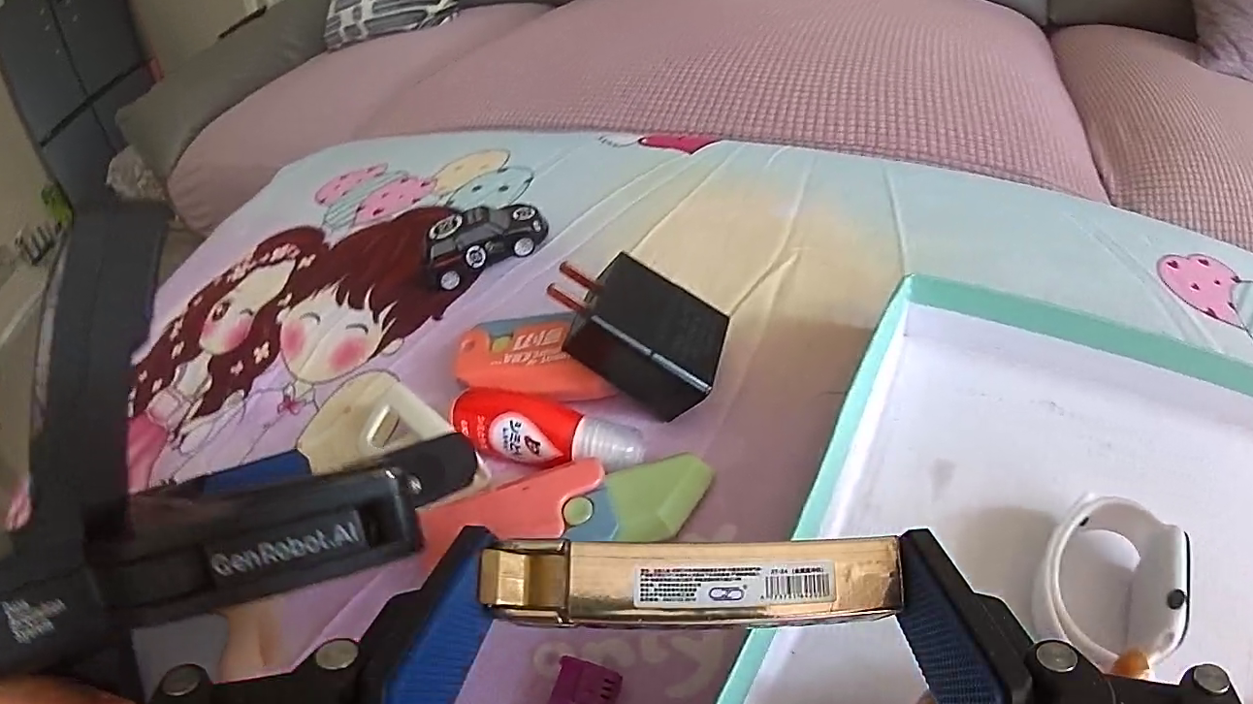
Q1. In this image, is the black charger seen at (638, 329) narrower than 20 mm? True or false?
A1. False

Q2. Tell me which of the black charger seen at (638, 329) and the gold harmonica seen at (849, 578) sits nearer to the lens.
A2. The gold harmonica

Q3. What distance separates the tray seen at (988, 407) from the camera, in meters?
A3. 0.201 m

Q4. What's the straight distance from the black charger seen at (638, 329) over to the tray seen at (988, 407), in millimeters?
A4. 131 mm

